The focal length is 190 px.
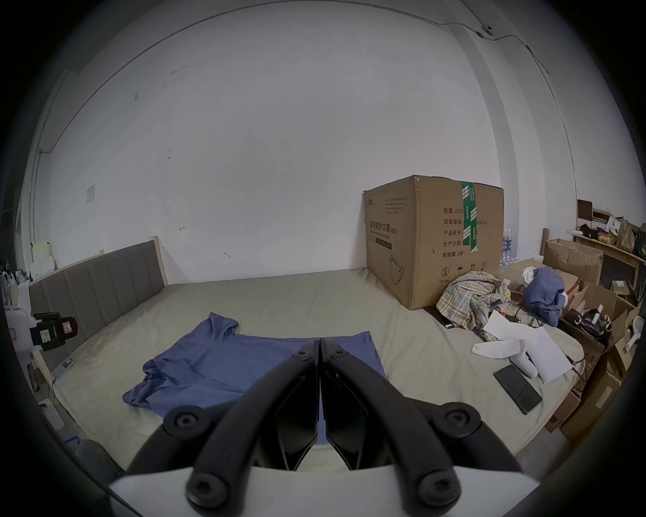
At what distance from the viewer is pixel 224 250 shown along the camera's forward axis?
3.820 feet

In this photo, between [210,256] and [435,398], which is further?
[210,256]

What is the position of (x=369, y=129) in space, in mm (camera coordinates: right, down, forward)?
(298, -836, 1034)

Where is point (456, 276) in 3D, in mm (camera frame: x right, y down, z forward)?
(535, 70, 649)

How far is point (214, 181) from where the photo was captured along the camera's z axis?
3.449 ft

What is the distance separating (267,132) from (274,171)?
0.274 meters

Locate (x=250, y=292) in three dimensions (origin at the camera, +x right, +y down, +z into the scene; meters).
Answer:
(-0.383, 0.176, 0.953)

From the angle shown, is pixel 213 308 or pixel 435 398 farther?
pixel 213 308

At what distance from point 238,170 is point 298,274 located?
77.5 cm

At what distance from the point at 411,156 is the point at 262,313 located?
4.266 ft

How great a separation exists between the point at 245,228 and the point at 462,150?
68.31 inches

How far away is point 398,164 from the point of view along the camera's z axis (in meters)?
1.104

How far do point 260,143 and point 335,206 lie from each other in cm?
63.1

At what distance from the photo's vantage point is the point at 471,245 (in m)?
0.623

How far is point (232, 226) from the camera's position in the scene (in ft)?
3.717

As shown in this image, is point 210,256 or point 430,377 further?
point 210,256

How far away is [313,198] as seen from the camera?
44.67 inches

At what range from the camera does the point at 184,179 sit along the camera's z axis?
1.022m

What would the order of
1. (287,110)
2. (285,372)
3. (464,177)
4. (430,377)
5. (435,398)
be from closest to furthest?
(285,372)
(435,398)
(430,377)
(287,110)
(464,177)

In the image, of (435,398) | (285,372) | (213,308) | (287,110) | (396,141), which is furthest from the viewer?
(396,141)

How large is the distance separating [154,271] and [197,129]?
1045 mm

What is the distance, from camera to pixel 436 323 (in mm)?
552

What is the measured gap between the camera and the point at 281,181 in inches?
42.99
